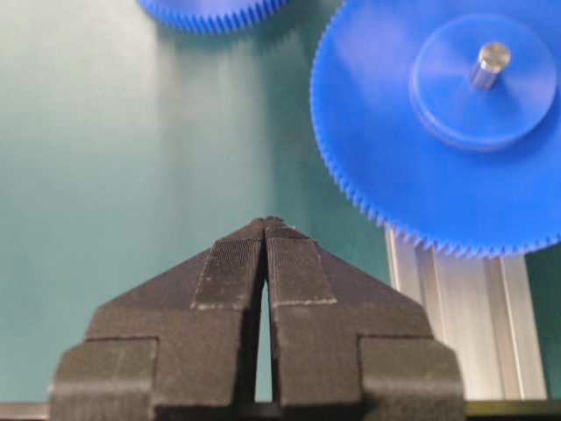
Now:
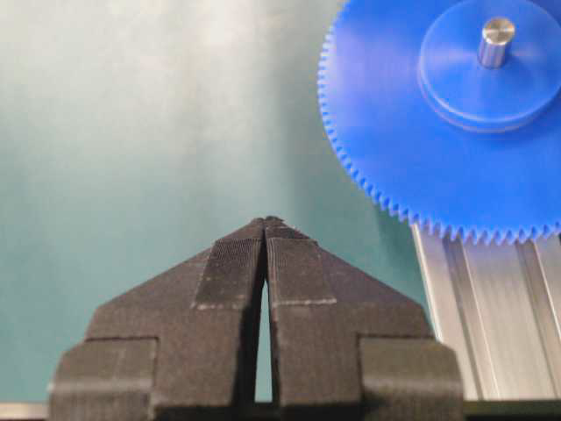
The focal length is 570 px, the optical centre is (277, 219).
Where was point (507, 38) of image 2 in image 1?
[502, 65]
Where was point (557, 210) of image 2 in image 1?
[527, 232]
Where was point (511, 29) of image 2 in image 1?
[507, 55]
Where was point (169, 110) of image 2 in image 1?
[156, 86]
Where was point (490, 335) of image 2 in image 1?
[450, 341]
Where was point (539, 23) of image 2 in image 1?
[531, 50]
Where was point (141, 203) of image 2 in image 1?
[120, 178]
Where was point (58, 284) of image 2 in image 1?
[29, 252]
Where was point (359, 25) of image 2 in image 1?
[358, 29]
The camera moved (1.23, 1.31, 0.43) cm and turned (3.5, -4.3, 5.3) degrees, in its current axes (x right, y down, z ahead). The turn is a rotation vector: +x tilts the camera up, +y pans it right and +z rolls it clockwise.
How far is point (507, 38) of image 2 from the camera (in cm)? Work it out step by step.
Same point in image 1: (502, 65)
Lens distortion: small
Corrected for the turn = (502, 65) rotated by (-3.5, 4.3, -5.3) degrees = (535, 75)
Shift in y = 75 − 38 = 37 px
Pixels from centre = 75 − 219 = -144 px
Depth = (focal length × move down − pixels from centre × move ahead) / shift = (570 × 1.31 − (-144) × 0.43) / 37 = (746.7 − (-61.92)) / 37 = 808.62 / 37 = 21.9 cm
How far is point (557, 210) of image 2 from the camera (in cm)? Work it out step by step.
Same point in image 1: (527, 232)
Lens distortion: small
Corrected for the turn = (527, 232) rotated by (-3.5, 4.3, -5.3) degrees = (582, 242)
Shift in y = 242 − 210 = 32 px
Pixels from centre = 242 − 219 = 23 px
Depth = (focal length × move down − pixels from centre × move ahead) / shift = (570 × 1.31 − 23 × 0.43) / 32 = (746.7 − 9.89) / 32 = 736.81 / 32 = 23.0 cm
